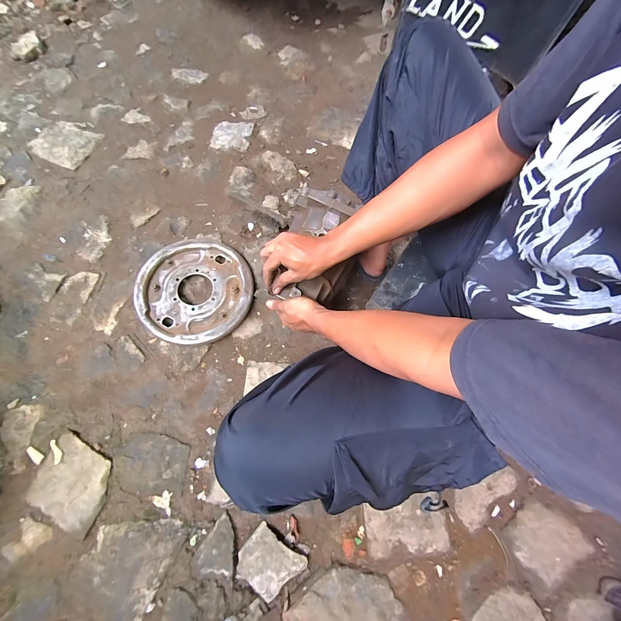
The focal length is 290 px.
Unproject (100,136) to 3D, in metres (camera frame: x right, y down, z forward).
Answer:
(-0.708, -0.585, 0.962)

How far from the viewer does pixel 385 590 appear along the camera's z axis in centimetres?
57.9

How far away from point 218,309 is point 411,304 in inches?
19.87

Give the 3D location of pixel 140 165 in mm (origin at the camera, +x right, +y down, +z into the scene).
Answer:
(-553, -472, 928)

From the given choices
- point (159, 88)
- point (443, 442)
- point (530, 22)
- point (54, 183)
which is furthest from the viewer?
point (159, 88)

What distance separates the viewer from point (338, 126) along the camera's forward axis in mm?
986

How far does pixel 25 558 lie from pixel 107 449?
0.768ft

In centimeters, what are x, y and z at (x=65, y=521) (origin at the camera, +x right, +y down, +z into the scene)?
(-51.6, 44.6, 60.3)

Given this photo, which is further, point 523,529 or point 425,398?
point 523,529

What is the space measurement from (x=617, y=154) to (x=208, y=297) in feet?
2.589

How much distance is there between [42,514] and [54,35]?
1.645 m

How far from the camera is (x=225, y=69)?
3.577ft

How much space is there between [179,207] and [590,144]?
933 mm

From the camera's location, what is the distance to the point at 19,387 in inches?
27.11

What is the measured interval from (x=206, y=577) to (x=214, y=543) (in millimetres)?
58

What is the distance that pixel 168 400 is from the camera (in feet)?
2.303

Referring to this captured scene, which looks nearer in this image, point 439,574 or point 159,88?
point 439,574

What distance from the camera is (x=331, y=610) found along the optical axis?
0.551 metres

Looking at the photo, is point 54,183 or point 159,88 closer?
point 54,183

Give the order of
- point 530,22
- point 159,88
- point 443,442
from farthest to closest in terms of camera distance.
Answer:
1. point 159,88
2. point 530,22
3. point 443,442

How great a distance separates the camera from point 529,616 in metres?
0.551

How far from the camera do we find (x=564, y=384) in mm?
171

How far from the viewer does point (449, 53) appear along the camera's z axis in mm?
425
